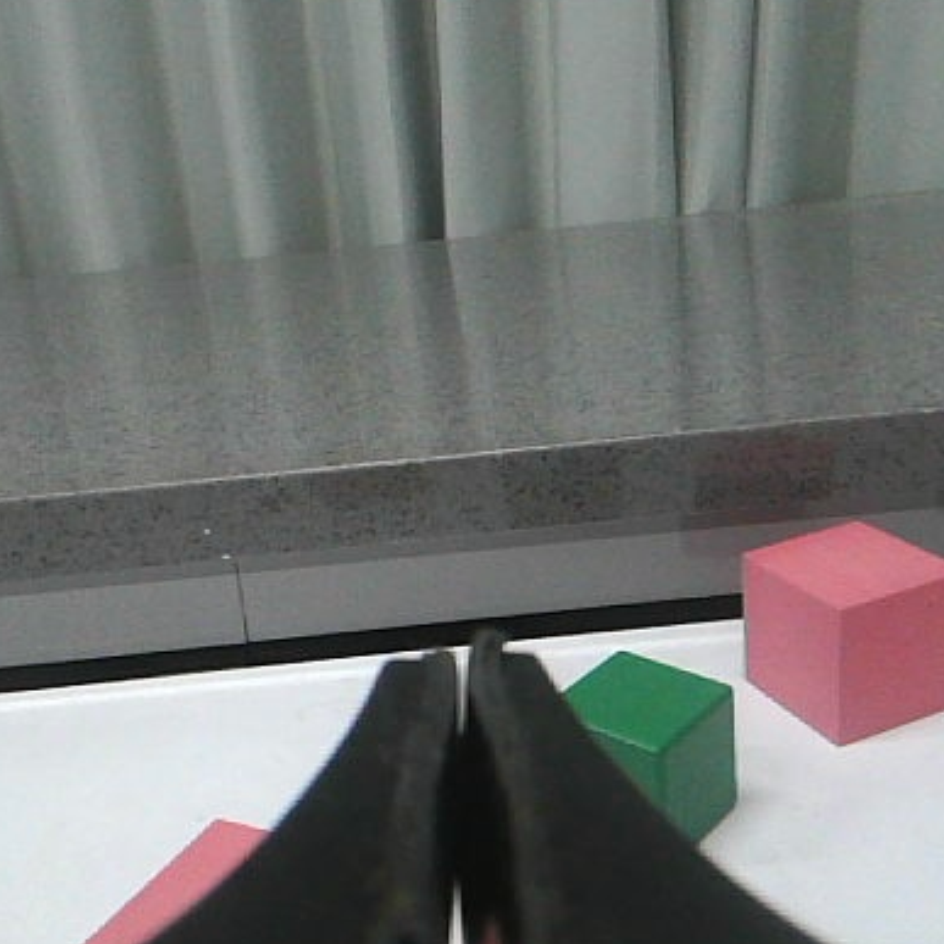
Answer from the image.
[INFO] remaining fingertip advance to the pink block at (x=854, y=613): 12 inches.
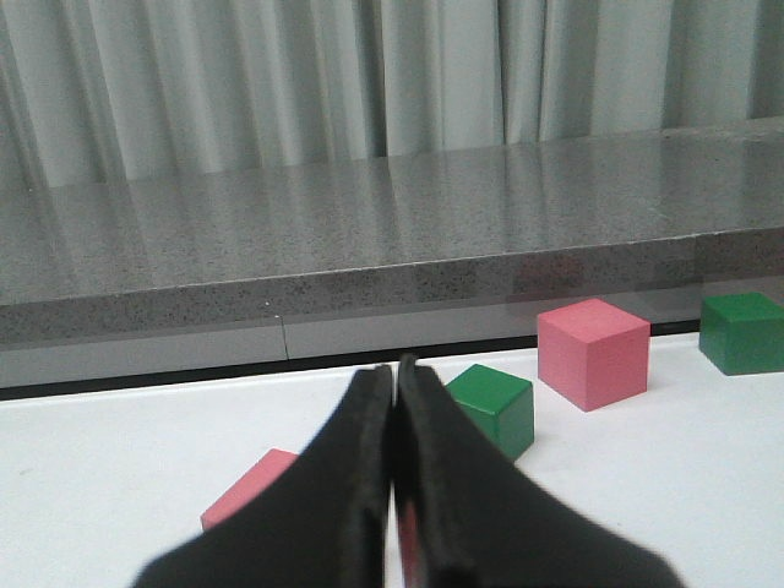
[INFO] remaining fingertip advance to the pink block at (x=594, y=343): 12 inches.
